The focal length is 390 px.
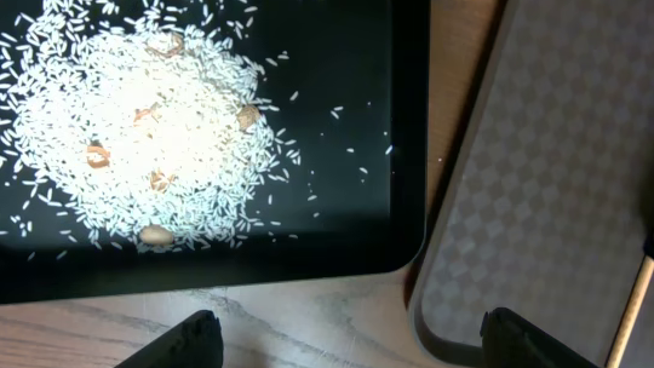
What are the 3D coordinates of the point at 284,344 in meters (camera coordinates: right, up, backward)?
(-0.030, -0.113, -0.277)

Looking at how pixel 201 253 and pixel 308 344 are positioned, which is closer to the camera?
pixel 201 253

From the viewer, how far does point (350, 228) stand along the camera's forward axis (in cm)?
26.6

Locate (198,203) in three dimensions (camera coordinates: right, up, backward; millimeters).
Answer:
(-80, -13, -250)

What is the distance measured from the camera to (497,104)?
0.264 meters

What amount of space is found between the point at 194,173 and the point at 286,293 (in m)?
0.101

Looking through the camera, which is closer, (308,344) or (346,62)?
(346,62)

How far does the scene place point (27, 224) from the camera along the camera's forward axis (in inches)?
9.47

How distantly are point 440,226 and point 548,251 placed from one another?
0.305 ft

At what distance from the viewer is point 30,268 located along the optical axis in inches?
9.53

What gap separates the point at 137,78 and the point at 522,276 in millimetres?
295

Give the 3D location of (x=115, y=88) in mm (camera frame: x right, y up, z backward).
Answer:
(-122, 55, -234)

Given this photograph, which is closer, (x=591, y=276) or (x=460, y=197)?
(x=460, y=197)

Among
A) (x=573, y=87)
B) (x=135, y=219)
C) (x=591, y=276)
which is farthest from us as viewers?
(x=591, y=276)

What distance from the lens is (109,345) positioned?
0.850 ft

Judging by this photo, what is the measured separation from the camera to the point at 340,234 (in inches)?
10.45

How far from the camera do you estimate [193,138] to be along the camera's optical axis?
24.3 cm

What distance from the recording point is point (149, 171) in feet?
0.797

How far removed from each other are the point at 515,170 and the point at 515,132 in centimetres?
2.7

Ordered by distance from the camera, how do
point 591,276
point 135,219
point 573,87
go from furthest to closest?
point 591,276 > point 573,87 > point 135,219

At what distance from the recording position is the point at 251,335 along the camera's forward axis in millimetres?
272

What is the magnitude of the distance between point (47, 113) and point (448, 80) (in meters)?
0.244

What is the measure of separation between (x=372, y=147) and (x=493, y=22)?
0.117 metres
